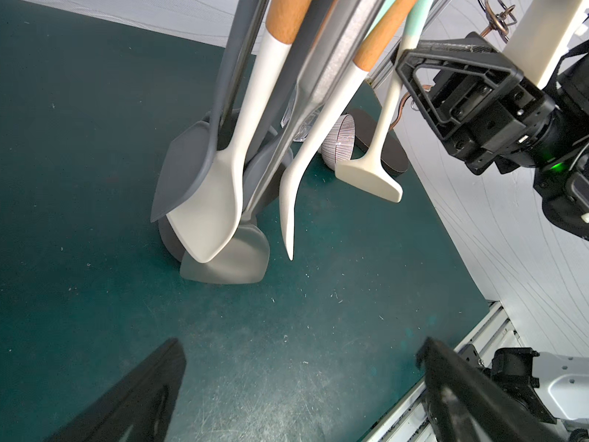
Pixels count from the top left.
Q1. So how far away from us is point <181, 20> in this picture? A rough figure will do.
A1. 47 centimeters

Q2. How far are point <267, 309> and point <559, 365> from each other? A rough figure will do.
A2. 43 centimeters

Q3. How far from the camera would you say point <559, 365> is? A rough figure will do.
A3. 35 centimeters

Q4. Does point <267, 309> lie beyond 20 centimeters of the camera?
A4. yes

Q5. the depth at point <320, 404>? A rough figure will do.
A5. 34 centimeters

